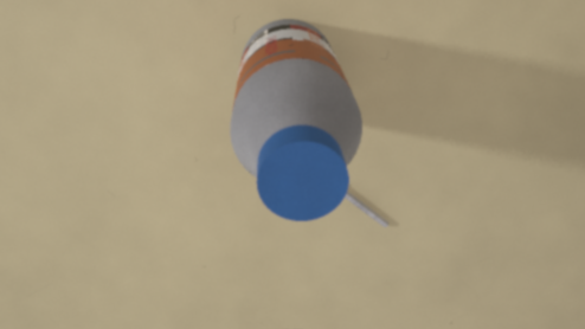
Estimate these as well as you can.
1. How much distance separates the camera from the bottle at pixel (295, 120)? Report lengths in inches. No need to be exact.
6 in.
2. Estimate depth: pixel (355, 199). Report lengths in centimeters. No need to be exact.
31 cm.
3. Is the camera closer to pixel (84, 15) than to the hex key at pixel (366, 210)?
Yes.
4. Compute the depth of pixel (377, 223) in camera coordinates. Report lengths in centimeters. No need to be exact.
33 cm.
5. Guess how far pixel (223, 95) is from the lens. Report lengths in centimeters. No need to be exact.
28 cm.
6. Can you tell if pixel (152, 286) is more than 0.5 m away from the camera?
No.
